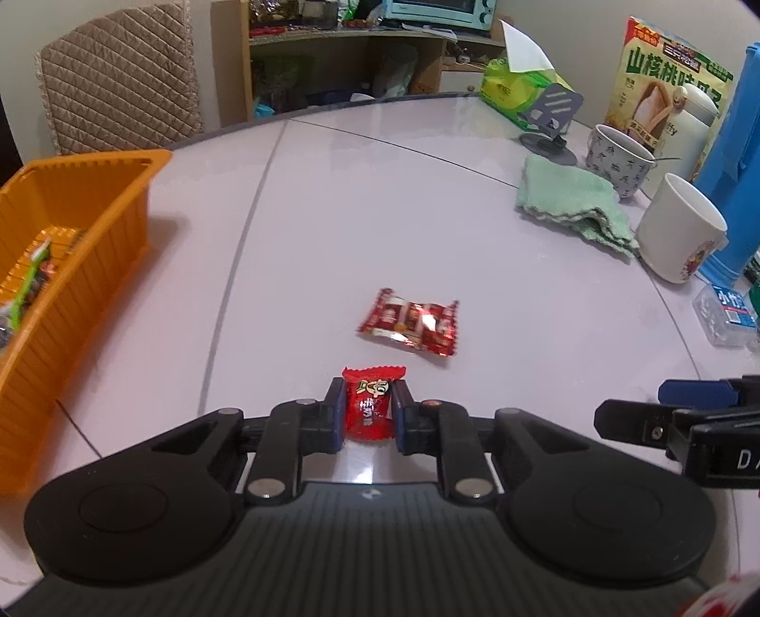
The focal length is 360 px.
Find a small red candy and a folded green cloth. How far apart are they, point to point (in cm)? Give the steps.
Small red candy: at (370, 403), depth ≈ 14.7 cm
Folded green cloth: at (573, 203), depth ≈ 27.5 cm
Gap across the image ≈ 22.6 cm
Depth gap = 27.5 - 14.7 = 12.8 cm
Total distance = √(gap across the image² + depth gap²) = √(22.6² + 12.8²) = 26.0 cm
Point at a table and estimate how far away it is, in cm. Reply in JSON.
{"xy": [360, 199], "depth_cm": 28.7}
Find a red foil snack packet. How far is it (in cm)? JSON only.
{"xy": [410, 324], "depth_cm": 19.5}
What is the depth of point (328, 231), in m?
0.258
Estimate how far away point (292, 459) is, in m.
0.070
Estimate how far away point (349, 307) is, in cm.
21.5
